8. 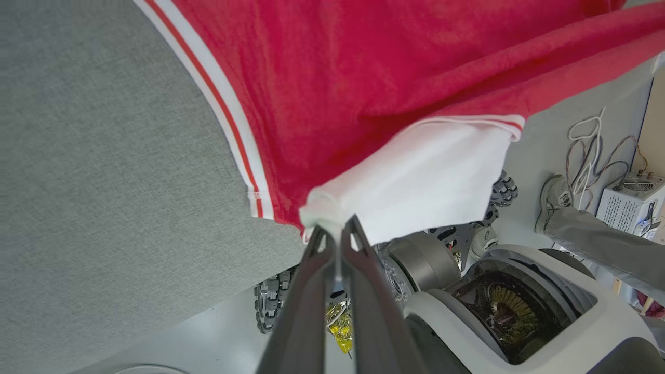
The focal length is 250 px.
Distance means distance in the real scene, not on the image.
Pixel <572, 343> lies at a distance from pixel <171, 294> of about 43.7 centimetres.
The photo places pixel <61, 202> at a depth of 14.4 centimetres.
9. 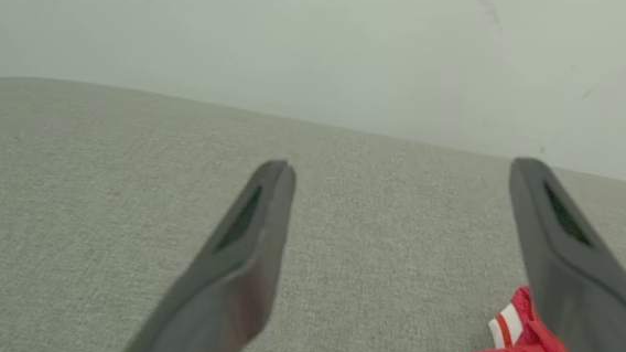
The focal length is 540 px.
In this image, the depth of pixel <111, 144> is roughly 38.7 centimetres.
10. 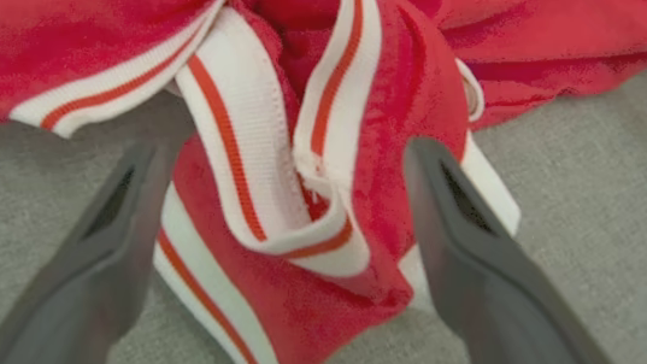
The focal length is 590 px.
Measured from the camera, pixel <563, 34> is 24.2 centimetres away.
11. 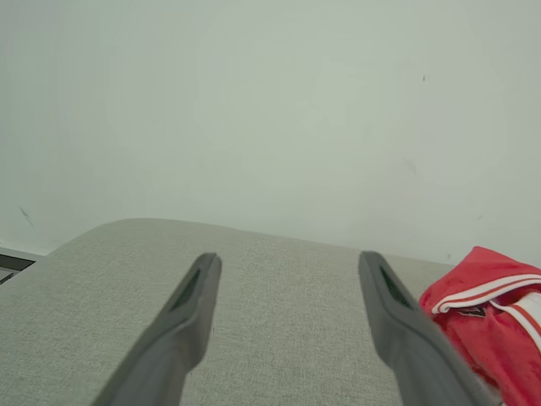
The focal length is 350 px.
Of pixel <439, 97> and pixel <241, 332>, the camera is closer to pixel <241, 332>.
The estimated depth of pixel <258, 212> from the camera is 76.8 centimetres.
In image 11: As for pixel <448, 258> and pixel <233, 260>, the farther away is pixel <448, 258>.
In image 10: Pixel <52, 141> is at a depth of 16.2 centimetres.
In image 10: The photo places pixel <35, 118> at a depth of 14.0 centimetres.
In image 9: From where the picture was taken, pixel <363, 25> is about 67.0 centimetres away.
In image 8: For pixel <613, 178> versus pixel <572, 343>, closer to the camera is pixel <572, 343>.
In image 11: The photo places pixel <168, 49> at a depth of 70.4 centimetres.
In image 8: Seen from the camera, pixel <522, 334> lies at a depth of 32.3 centimetres.
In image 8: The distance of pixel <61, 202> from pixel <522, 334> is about 48.4 centimetres.
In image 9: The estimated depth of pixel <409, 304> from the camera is 27.8 centimetres.
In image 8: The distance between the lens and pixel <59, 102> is 12.4 centimetres.
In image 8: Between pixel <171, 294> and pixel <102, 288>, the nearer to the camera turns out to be pixel <102, 288>.
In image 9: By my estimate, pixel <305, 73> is 71.1 centimetres from the camera.
